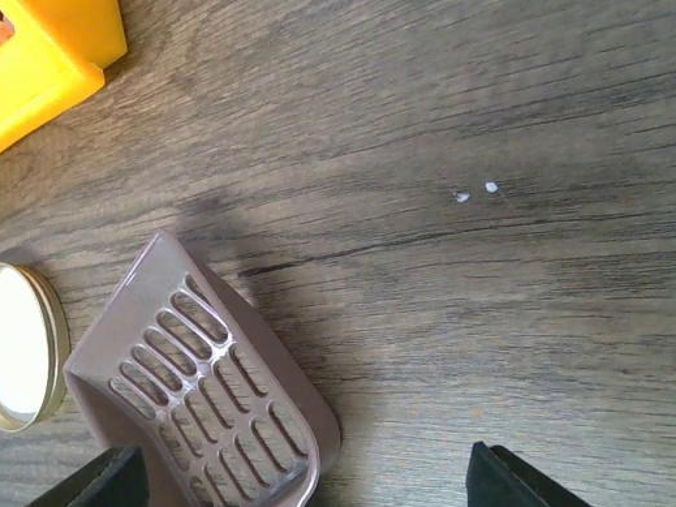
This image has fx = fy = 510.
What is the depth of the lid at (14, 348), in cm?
26.7
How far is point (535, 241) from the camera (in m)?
0.130
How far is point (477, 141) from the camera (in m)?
0.137
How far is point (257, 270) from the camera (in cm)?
17.9
